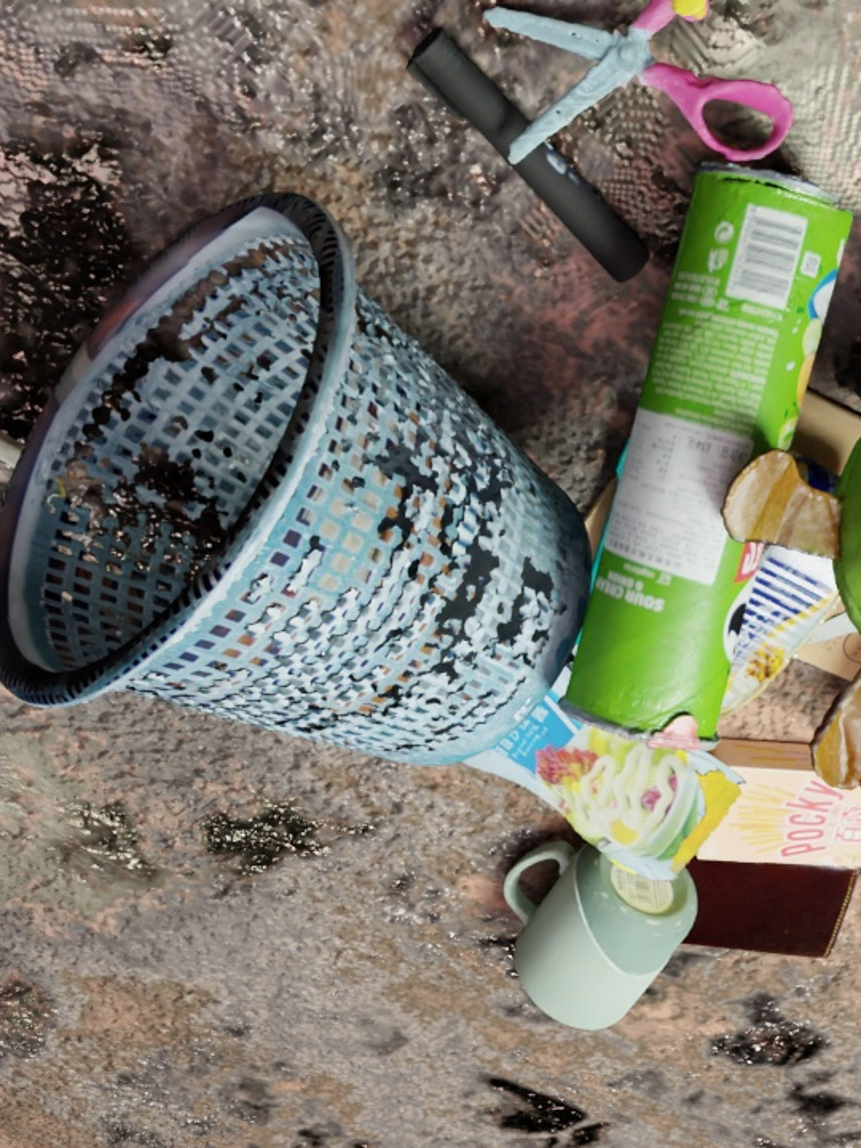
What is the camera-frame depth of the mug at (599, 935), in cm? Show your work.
Opposite edges: (504, 898), (697, 898)
True size across the view ≈ 12.0 cm
Size in the image = 697 − 504 = 193 px
Focal length ≈ 1460 px
Distance from the camera = focal length × true size / size in the image = 1460 × 12.0 / 193 = 90.8 cm
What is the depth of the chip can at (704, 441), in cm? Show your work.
Opposite edges: (778, 175), (630, 733)
True size across the view ≈ 24.4 cm
Size in the image = √((778 − 630)² + (733 − 175)²) = 577 px
Distance from the camera = focal length × true size / size in the image = 1460 × 24.4 / 577 = 61.7 cm
